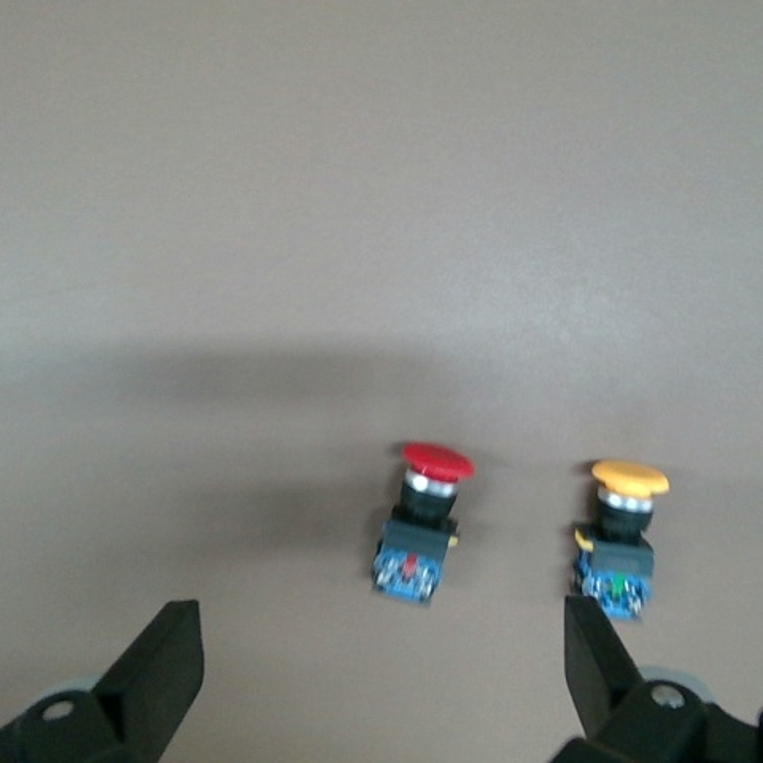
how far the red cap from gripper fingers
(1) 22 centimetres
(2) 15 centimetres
(2)
